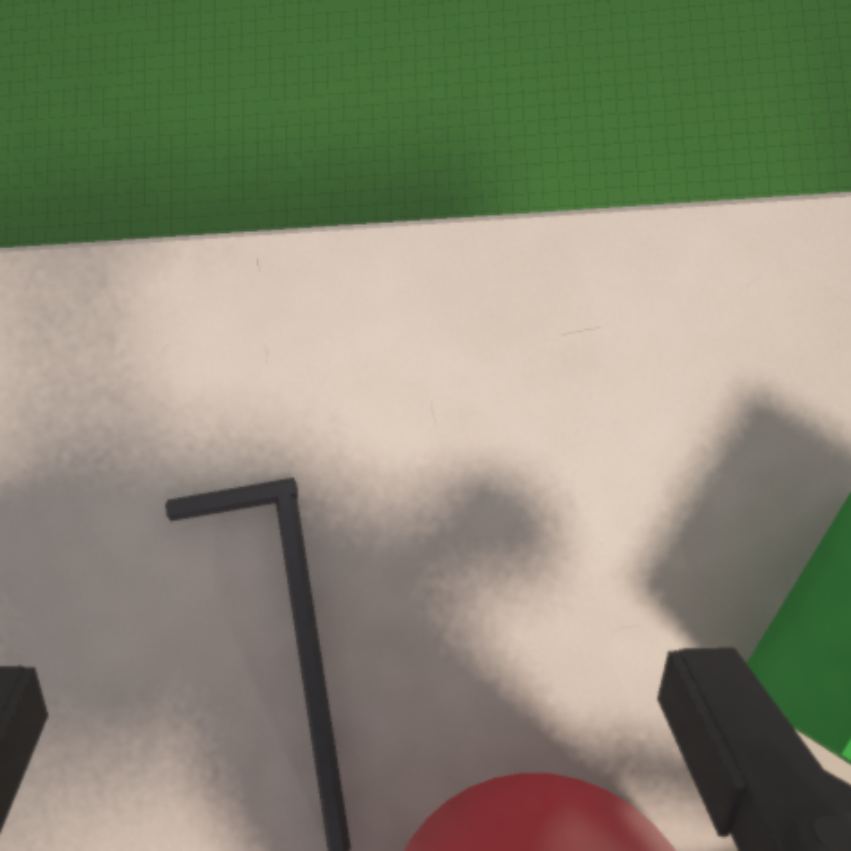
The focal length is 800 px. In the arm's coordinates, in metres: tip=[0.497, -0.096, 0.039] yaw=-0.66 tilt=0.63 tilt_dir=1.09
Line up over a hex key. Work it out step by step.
Hex key: pixel (302, 631)
Where the gripper would land if lowered straight down: (393, 624)
Offset right in the image ~ -0.021 m
Offset up in the image ~ -0.001 m
Image right, in the arm's axes = (cos(yaw), sin(yaw)) = (cos(-0.66), sin(-0.66)) = (0.790, -0.613)
Image up, in the arm's axes = (-sin(yaw), cos(yaw)) = (0.613, 0.790)
Move = offset right * image right + offset up * image up = -0.021 * (0.790, -0.613) + (-0.001) * (0.613, 0.790) = (-0.017, 0.012) m
Target = tip + move = (0.497, -0.096) + (-0.017, 0.012) = (0.480, -0.084) m
Distance to move = sqrt((-0.017)**2 + 0.012**2) = 0.021 m
Lined up already (within 0.02 m)? 0.021 >= 0.02, so no
